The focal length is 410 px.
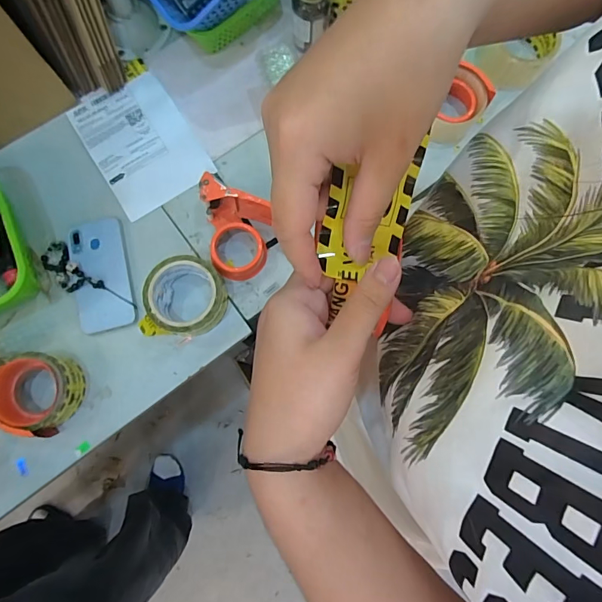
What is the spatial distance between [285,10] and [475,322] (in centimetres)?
65.8

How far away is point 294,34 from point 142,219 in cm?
36.1

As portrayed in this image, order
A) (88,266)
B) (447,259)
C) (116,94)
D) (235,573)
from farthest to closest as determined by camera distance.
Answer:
(235,573)
(116,94)
(88,266)
(447,259)

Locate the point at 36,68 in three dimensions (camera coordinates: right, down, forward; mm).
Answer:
(-365, -321, 564)

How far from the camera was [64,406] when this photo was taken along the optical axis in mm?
503

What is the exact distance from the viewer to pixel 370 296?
0.208 metres

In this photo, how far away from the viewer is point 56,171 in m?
0.600

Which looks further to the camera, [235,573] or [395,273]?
[235,573]

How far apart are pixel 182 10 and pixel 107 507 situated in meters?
1.233

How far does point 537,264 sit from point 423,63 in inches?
3.98

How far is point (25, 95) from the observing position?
580mm

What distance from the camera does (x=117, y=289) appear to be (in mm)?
554

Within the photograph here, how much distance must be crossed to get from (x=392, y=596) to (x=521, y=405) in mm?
136

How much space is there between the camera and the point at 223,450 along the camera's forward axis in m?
1.228

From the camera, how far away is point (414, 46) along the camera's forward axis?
162mm

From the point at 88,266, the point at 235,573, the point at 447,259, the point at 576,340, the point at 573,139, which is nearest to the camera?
the point at 576,340

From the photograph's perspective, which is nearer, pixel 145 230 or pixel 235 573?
pixel 145 230

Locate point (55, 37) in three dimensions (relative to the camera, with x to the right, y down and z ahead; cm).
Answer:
(-32.0, -34.4, 53.3)

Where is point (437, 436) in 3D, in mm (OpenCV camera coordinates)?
(60, 59, 178)

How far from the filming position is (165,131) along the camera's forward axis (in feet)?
1.993

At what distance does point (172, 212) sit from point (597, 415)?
0.561 meters

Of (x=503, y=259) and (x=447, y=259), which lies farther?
(x=447, y=259)

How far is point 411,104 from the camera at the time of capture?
0.560 feet
